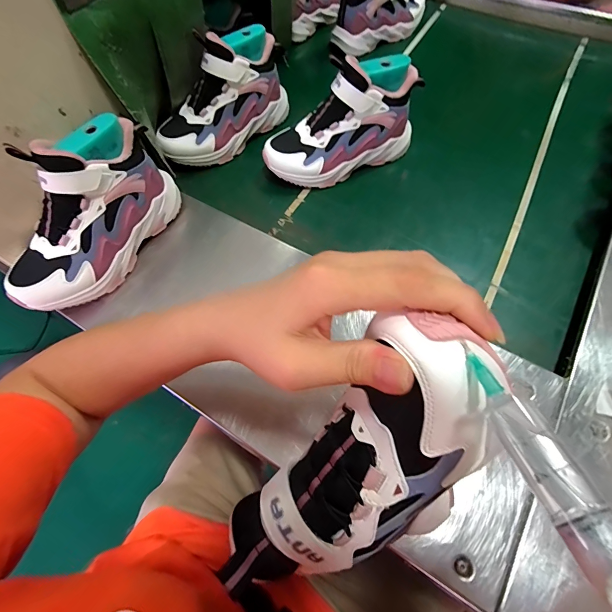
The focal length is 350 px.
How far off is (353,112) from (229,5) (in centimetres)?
30.8

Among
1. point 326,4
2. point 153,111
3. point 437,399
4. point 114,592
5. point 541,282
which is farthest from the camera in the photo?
point 326,4

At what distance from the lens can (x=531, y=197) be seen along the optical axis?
53.4 cm

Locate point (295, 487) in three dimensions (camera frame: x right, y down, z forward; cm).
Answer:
(-0.6, 10.8, 20.8)

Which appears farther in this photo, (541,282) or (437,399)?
(541,282)

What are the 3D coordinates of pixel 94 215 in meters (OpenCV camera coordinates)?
(-0.247, -0.105, 0.407)

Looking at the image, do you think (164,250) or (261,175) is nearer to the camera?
(164,250)

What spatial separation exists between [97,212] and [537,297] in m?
0.552

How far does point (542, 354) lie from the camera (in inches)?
16.43

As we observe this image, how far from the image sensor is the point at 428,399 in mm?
147

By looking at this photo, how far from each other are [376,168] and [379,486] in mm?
515

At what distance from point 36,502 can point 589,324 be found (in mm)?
539

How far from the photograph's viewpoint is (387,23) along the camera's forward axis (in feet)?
2.311

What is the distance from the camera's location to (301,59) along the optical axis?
78.4 cm

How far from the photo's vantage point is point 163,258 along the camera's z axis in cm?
50.3

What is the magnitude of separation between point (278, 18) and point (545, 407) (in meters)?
0.724

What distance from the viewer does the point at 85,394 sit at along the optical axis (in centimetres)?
25.3

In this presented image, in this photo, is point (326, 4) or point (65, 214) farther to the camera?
point (326, 4)

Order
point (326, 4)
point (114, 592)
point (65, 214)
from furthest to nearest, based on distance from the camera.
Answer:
point (326, 4), point (65, 214), point (114, 592)

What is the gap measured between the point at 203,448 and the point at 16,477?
39.3cm

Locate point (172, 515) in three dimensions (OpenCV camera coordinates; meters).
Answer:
(-0.178, 0.279, 0.465)

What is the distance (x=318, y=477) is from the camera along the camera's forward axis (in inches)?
7.83

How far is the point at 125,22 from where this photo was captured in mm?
410
